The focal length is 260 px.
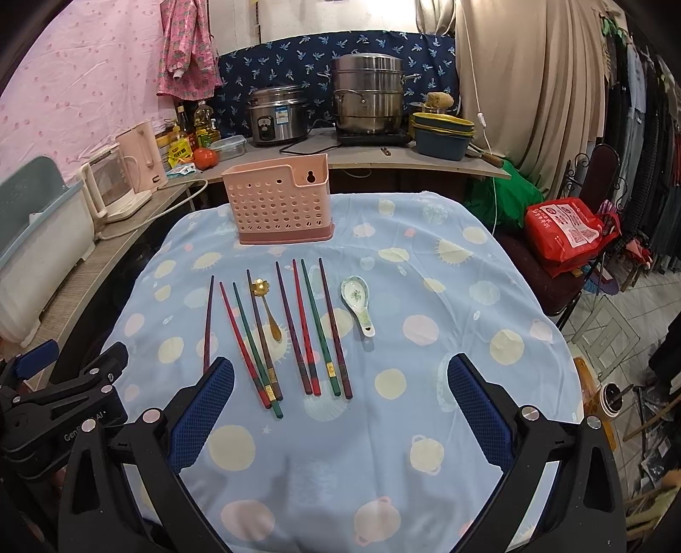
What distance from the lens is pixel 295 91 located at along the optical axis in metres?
0.852

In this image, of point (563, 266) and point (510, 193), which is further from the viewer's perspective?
point (510, 193)

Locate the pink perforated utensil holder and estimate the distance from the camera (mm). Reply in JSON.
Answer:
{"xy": [281, 204], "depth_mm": 432}

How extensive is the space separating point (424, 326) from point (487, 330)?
0.275ft

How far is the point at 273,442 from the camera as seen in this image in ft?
0.741

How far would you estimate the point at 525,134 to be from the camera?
2.972 ft

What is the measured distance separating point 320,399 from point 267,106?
1049 mm

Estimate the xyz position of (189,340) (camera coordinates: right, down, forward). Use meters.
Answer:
(-0.217, 0.077, 0.325)

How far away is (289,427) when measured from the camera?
0.239m

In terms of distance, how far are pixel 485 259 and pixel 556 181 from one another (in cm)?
109.9

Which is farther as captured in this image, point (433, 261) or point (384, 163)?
point (384, 163)

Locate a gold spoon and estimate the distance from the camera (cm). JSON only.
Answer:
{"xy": [268, 309], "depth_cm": 36.2}

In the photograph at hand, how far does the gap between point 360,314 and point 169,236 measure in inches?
20.66

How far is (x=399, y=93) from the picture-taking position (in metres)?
0.769

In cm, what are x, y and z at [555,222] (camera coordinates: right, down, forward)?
(82.6, -24.7, 75.3)

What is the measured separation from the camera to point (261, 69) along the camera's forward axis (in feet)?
2.992

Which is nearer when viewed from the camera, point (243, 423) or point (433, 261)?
point (243, 423)

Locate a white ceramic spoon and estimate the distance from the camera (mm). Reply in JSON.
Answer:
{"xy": [358, 302], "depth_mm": 358}

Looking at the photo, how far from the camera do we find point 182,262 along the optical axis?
46.2 centimetres

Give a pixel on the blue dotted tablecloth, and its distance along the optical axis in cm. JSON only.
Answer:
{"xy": [383, 426], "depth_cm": 23.6}

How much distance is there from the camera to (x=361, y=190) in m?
0.904
